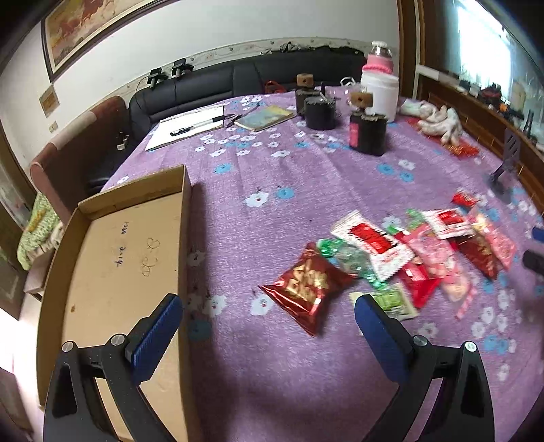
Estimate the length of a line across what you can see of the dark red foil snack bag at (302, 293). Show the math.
Actual span ≈ 4.6 cm
Opposite edges: (286, 311), (331, 263)
Apparent span = √((331 − 286)² + (311 − 263)²) = 66 px
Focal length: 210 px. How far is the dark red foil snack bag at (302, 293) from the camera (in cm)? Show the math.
Distance = focal length × actual span / apparent span = 210 × 4.6 / 66 = 14.6 cm
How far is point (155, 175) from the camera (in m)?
0.233
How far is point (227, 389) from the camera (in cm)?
11.8
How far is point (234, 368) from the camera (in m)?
0.128
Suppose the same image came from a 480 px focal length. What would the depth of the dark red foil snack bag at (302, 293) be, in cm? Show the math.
Distance = focal length × actual span / apparent span = 480 × 4.6 / 66 = 33.5 cm
